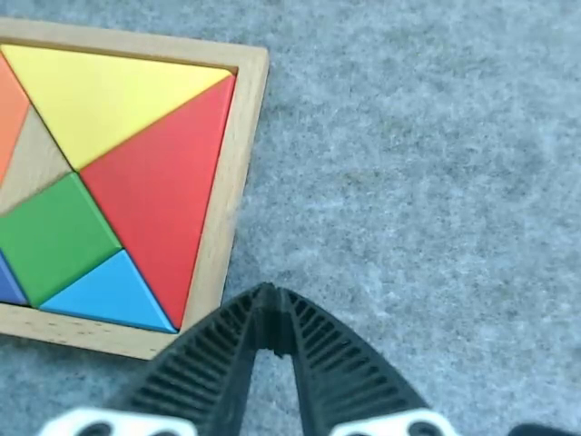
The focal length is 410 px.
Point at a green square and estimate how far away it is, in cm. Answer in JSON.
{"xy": [57, 235], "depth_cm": 14.0}
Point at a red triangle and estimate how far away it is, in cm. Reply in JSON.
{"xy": [150, 185], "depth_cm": 14.5}
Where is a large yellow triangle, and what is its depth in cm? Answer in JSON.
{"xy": [93, 100], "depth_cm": 15.3}
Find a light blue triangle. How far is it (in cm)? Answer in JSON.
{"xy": [112, 294], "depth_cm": 13.5}
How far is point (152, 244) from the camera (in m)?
0.139
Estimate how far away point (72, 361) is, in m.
0.138
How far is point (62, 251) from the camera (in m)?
0.139
